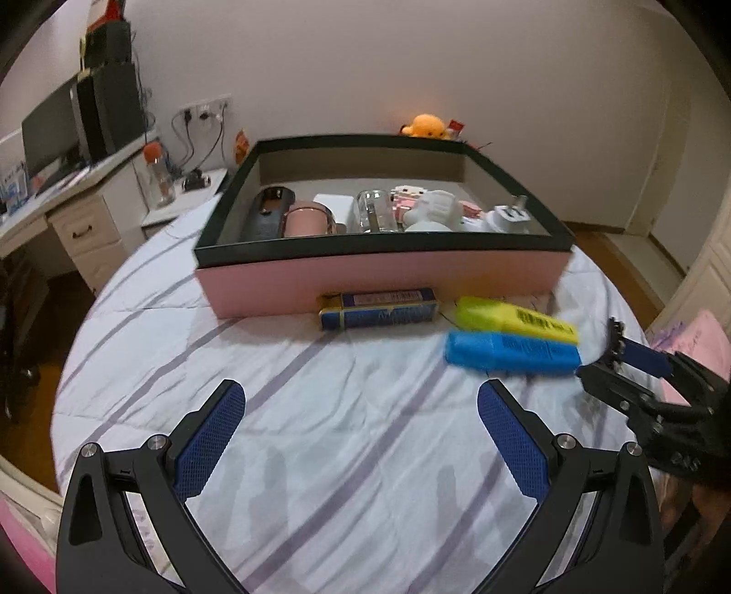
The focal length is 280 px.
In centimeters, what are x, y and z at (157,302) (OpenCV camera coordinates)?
(-16.1, 0.2, 18.5)

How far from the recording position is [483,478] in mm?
114

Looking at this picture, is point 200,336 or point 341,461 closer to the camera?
point 341,461

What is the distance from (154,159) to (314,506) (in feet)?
3.669

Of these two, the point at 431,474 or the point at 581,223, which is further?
the point at 581,223

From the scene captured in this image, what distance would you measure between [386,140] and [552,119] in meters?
1.624

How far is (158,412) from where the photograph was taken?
0.417 ft

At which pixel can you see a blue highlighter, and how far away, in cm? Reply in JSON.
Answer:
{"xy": [512, 352], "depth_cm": 15.2}

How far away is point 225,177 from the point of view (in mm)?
1066

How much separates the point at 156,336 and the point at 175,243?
0.121 metres

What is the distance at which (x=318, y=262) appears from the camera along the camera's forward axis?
16.1 centimetres

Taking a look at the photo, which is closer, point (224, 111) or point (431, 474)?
point (431, 474)

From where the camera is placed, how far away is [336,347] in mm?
170

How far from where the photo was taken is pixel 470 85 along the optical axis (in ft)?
3.213

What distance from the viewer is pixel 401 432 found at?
0.441ft

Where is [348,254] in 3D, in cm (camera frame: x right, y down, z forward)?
(-0.6, -2.6, 16.0)

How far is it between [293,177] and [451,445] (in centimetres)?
33.0

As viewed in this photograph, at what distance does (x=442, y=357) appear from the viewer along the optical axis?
0.167 meters

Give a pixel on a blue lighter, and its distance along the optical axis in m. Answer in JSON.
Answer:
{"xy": [379, 310], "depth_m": 0.175}

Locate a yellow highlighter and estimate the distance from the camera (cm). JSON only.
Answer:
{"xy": [516, 317], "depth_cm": 17.1}

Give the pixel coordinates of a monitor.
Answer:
[50,132]
